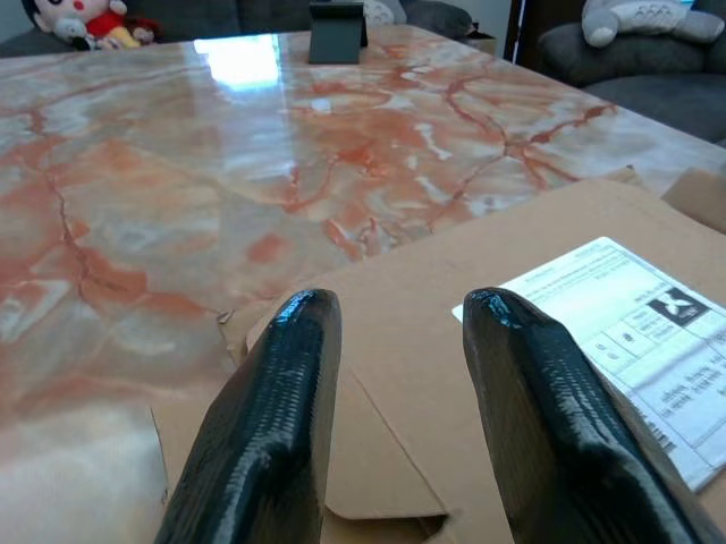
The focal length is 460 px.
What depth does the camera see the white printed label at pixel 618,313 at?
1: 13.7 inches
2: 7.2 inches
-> 2
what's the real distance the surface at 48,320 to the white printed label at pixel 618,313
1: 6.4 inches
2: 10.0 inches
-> 2
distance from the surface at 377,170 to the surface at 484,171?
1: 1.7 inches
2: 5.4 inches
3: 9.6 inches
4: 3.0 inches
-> 4
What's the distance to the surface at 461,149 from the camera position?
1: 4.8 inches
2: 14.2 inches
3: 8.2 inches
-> 2
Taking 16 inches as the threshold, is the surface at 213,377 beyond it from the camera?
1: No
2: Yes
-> 1
